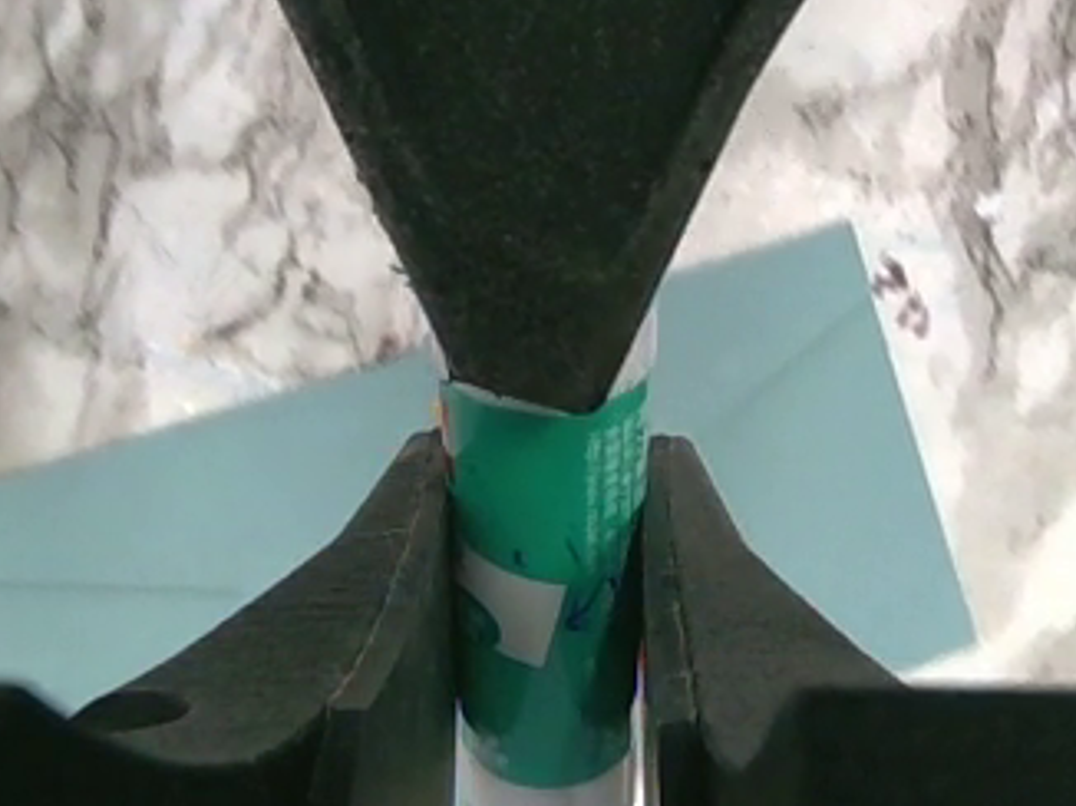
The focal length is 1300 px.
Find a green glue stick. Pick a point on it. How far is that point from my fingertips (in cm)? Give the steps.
Where the fingertips would meet: pixel (559, 467), depth ~ 14.9 cm
Green glue stick: pixel (546, 483), depth ~ 11.4 cm
Forward = object depth - fingertip depth = 11.4 - 14.9 = -3.5 cm
Right of the fingertips ~ 0.0 cm
Down from the fingertips ~ -0.3 cm
Distance = sqrt(forward**2 + right**2 + down**2) = sqrt((-3.5)**2 + 0.0**2 + (-0.3)**2) = 3.5 cm
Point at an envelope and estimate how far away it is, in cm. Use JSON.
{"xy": [97, 559], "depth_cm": 28.4}
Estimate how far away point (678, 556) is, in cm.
10.5
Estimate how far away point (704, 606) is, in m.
0.094
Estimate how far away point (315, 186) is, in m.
0.301
